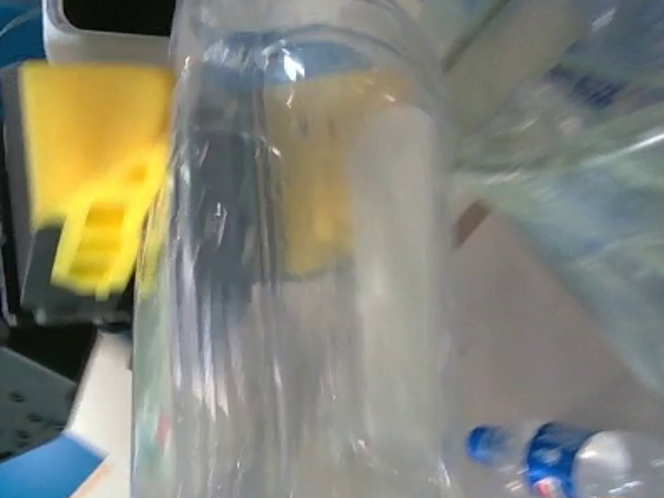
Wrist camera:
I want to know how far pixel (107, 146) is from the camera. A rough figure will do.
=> The depth is 12 cm.
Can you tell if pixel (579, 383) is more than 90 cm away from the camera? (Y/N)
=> N.
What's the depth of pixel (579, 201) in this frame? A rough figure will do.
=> Its depth is about 29 cm.
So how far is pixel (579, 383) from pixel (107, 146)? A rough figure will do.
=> Roughly 52 cm in a straight line.
